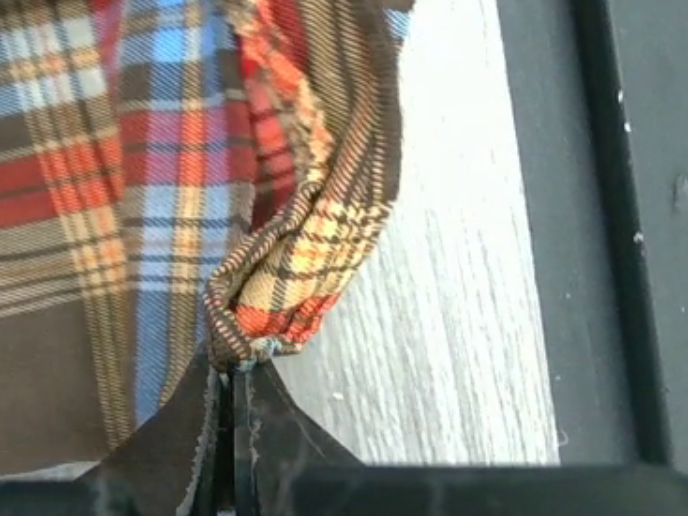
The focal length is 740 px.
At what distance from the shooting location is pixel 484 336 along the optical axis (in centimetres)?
20.4

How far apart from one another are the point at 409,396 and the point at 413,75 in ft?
0.279

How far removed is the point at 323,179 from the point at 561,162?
0.291 ft

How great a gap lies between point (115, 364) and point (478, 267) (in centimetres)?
9.9

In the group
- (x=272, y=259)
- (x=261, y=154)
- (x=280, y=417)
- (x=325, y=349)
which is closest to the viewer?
(x=280, y=417)

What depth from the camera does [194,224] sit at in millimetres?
173

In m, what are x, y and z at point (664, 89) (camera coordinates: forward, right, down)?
(0.201, 0.082, -0.044)

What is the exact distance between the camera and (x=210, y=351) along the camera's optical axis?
0.135 m

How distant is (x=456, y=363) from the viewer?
204 mm

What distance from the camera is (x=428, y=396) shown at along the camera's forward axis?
204 millimetres

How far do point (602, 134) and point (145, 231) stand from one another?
0.398ft

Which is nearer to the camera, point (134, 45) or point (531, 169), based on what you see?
point (134, 45)

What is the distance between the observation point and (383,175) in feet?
0.455

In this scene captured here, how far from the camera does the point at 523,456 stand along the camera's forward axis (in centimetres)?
21.0

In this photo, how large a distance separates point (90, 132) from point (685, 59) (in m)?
0.153

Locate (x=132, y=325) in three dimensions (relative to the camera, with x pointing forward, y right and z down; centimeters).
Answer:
(17.9, -5.3, 1.7)

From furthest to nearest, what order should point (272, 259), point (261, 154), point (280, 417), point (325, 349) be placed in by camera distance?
point (325, 349), point (261, 154), point (272, 259), point (280, 417)

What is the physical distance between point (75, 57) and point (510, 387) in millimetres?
143

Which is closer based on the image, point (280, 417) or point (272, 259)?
point (280, 417)

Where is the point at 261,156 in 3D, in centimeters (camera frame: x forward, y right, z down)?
(17.0, -1.9, -2.3)

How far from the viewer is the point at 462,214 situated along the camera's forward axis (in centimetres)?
20.0

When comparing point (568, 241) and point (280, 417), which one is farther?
point (568, 241)

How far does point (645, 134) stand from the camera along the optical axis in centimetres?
20.3
